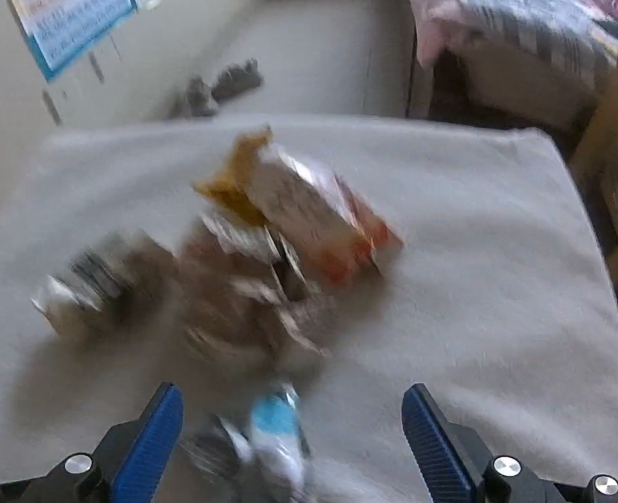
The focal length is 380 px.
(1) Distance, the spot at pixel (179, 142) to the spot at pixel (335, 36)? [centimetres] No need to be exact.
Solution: 141cm
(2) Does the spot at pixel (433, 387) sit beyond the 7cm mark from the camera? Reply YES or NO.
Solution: YES
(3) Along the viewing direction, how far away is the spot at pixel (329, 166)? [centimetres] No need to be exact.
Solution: 27cm
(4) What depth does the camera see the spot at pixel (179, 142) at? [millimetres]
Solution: 301mm
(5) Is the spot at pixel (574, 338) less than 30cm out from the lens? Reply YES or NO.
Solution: YES
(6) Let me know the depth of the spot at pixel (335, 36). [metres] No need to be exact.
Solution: 1.42m
